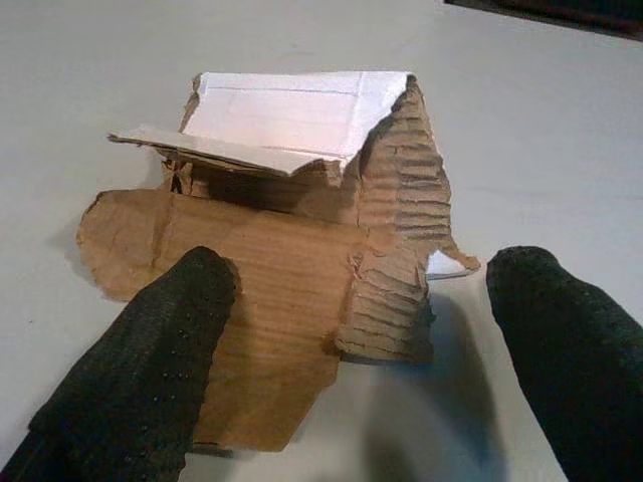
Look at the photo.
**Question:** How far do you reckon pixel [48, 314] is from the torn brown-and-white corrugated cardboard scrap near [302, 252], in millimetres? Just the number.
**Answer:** 71

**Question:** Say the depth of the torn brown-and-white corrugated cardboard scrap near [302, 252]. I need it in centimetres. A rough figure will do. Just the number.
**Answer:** 11

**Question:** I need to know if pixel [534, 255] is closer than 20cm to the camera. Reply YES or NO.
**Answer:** YES

